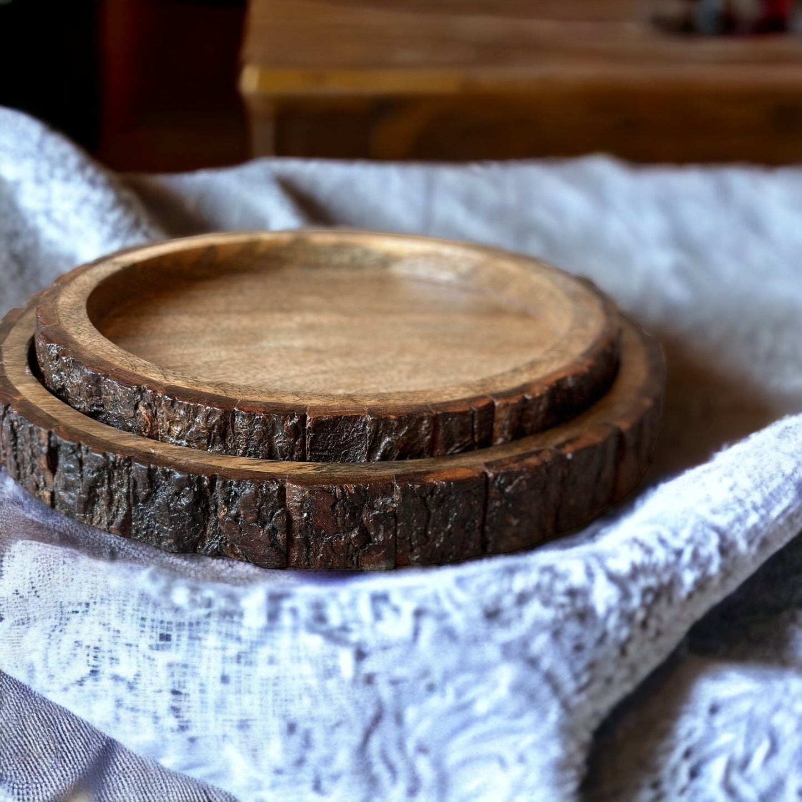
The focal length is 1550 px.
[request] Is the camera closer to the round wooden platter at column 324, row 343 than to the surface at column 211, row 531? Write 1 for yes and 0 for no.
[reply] 0
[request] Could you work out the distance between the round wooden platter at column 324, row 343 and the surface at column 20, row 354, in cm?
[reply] approximately 13.6 cm
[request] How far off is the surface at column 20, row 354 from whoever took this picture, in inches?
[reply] approximately 25.6 in
